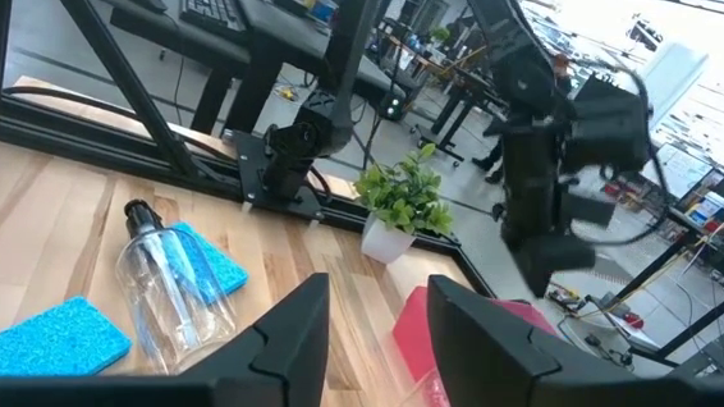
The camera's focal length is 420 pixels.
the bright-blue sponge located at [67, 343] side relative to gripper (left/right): left
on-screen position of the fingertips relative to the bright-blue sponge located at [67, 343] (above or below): above
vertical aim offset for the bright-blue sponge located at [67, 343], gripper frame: 13.7 centimeters down
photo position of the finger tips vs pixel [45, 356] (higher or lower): higher
